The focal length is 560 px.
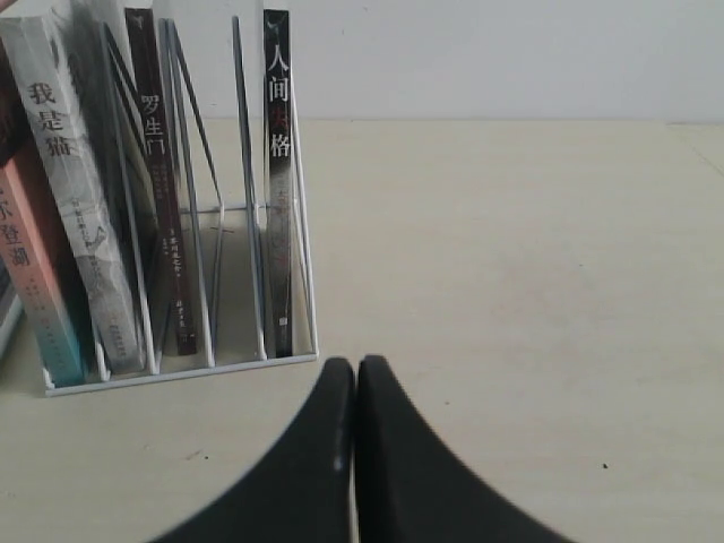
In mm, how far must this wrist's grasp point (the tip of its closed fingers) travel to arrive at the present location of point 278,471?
47

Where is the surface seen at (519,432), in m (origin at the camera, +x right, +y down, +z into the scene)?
(0.090, 0.104, 0.315)

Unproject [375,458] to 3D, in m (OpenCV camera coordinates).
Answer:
(0.002, 0.030, 0.081)

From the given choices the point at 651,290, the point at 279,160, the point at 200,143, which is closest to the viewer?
the point at 279,160

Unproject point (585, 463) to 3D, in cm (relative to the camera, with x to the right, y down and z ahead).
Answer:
(12.0, 11.5, 30.0)

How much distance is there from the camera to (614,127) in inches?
26.01

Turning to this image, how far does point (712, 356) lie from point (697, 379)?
0.087 ft

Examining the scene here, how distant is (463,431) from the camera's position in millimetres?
315

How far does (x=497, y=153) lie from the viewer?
23.65 inches

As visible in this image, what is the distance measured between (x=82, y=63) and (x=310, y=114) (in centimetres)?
41.0

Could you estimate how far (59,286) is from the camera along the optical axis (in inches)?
11.76

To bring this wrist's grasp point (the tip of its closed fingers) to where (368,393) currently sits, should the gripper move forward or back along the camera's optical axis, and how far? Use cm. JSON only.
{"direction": "back", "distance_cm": 2.1}

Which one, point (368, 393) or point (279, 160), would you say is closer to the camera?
point (368, 393)

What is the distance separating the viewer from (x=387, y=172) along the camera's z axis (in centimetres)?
56.5

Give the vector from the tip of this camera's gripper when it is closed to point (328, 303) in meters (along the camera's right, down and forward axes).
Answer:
(-0.022, 0.008, 0.281)

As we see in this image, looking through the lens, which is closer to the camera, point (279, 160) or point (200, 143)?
point (279, 160)

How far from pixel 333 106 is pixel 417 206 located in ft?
0.717

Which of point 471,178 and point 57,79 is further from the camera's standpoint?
point 471,178

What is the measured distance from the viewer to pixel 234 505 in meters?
0.066

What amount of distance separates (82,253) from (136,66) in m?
0.103

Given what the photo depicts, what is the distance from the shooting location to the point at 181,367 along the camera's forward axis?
0.352m

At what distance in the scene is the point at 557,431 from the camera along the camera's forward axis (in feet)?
1.040

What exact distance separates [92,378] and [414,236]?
261 mm

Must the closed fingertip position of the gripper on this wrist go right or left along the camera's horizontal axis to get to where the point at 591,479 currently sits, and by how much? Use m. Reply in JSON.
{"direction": "right", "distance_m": 0.121}

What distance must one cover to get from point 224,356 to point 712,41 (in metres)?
0.613

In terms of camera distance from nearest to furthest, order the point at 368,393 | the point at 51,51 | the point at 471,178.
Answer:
1. the point at 368,393
2. the point at 51,51
3. the point at 471,178

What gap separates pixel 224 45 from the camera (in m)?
0.625
